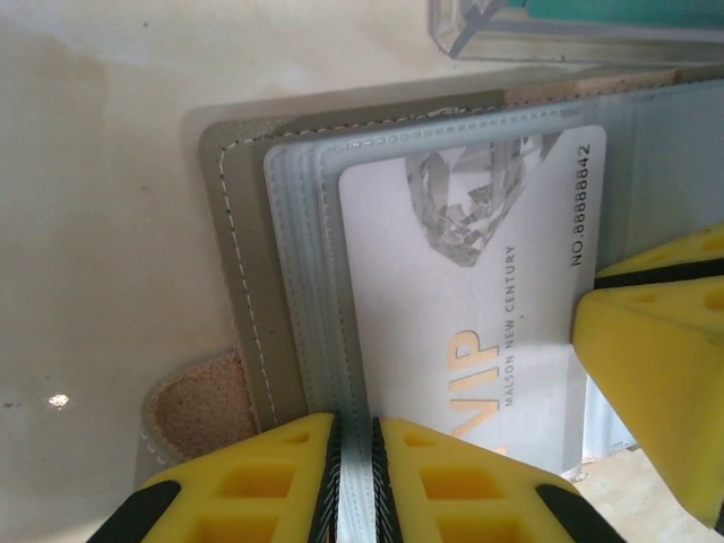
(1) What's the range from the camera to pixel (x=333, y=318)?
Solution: 8.1 cm
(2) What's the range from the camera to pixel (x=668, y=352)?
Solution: 7.3 cm
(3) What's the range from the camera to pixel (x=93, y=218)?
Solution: 7.1 cm
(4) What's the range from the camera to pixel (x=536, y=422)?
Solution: 10.2 cm
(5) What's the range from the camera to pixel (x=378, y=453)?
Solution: 8.4 cm
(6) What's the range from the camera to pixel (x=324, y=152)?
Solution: 7.3 cm
